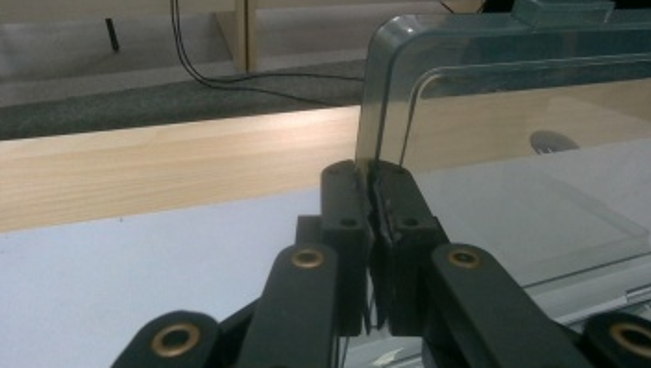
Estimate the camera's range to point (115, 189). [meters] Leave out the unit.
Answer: 0.271
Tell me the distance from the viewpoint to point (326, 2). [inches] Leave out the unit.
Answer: 53.3
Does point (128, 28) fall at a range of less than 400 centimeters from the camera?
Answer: Yes
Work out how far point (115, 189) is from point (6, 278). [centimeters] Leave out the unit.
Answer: 8.6
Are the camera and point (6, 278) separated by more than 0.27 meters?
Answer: No
